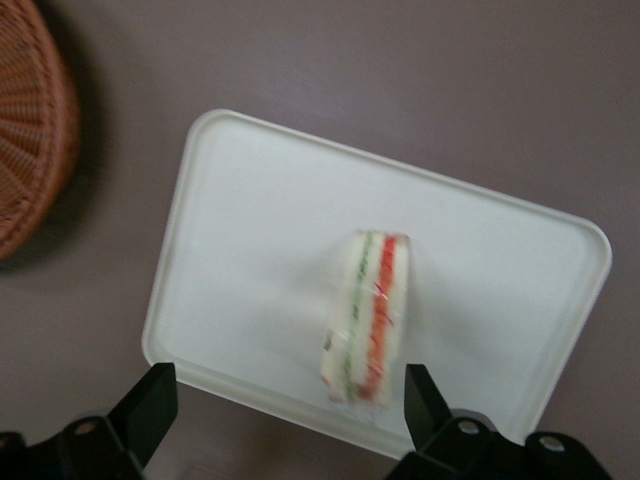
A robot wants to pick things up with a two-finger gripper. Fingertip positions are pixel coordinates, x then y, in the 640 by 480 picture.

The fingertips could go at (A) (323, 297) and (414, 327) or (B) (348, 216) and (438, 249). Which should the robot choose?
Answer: A

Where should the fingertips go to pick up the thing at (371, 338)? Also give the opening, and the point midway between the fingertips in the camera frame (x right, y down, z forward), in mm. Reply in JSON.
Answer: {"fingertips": [[321, 308], [411, 327]], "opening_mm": 78, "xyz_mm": [37, 62, 331]}

